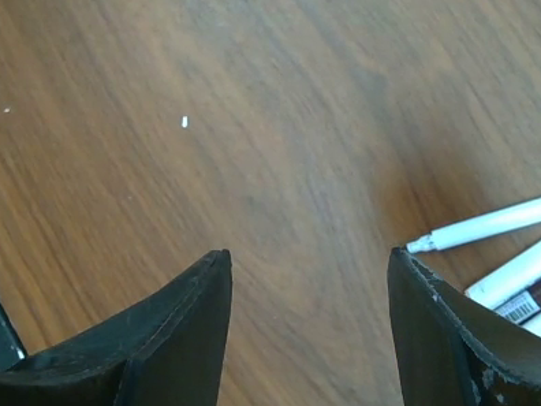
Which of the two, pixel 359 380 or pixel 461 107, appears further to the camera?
pixel 359 380

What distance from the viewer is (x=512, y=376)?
2.40 inches

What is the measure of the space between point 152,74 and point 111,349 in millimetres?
215

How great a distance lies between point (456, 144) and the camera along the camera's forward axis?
229 mm

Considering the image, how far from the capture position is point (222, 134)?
267 mm

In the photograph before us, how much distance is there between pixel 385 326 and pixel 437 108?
0.103 metres

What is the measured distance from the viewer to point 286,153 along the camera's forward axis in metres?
0.257

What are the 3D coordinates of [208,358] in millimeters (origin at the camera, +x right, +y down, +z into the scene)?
(-14, 34, 120)

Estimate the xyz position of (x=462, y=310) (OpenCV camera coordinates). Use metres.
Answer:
(0.035, 0.020, 0.096)

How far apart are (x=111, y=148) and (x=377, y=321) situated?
0.163 metres

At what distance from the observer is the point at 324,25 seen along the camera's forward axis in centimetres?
24.3

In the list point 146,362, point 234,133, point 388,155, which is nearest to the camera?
point 146,362

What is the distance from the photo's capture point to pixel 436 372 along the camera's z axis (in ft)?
0.293

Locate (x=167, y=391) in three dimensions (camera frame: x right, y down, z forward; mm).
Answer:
(-17, 30, 88)

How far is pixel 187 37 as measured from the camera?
0.267 meters

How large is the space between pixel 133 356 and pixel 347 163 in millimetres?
181

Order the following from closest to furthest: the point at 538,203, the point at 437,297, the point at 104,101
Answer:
the point at 437,297 < the point at 538,203 < the point at 104,101

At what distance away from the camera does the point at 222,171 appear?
269mm

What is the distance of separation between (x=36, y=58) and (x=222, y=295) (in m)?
0.225

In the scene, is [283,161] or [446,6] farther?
[283,161]

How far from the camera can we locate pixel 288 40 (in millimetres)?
250

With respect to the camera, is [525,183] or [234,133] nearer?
[525,183]

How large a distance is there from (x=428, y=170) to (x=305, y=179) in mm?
57
